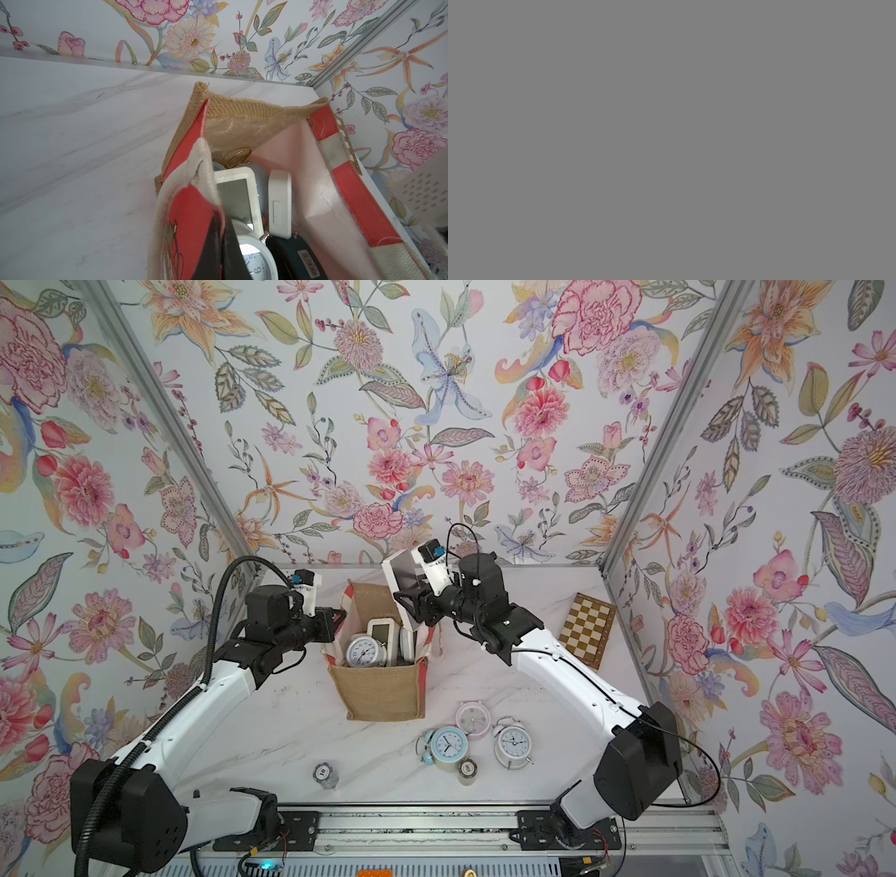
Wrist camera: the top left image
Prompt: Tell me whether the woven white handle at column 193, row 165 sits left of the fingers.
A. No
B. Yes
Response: B

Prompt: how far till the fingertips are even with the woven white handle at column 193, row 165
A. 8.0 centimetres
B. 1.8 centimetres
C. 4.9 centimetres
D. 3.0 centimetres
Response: B

